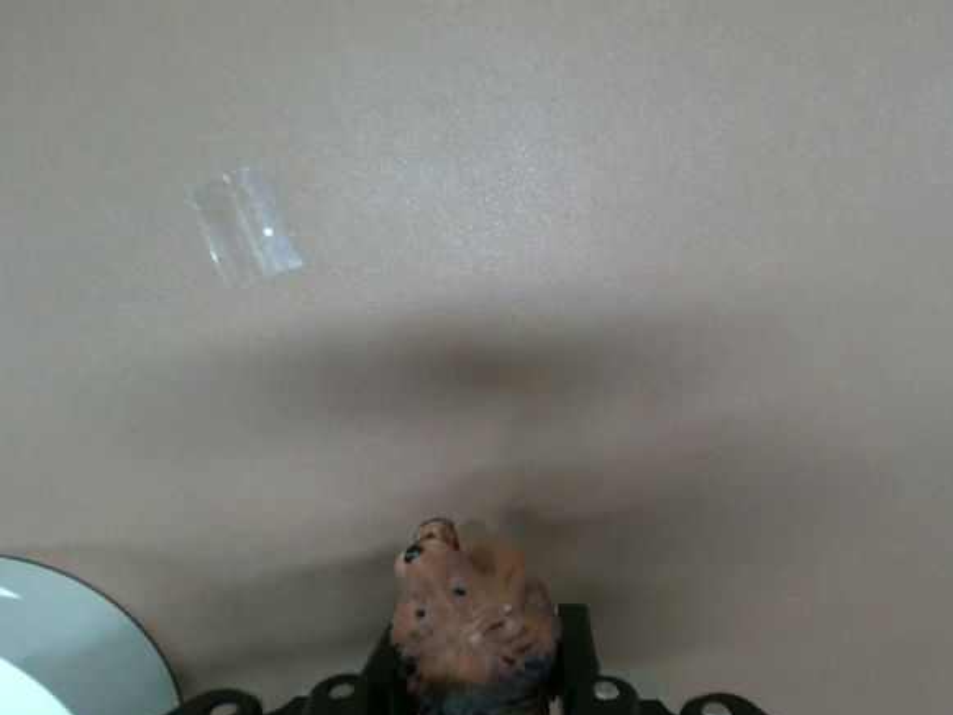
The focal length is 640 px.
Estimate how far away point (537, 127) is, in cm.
17.6
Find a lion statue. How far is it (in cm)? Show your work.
Location: (473, 642)
Edges: (397, 651), (558, 651)
Apparent size = 558 − 397 = 161 px
Real size ≈ 3.3 cm
Depth = focal length × real size / apparent size = 640 × 3.3 / 161 = 13.1 cm
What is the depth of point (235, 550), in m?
0.192
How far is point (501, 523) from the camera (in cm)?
19.7
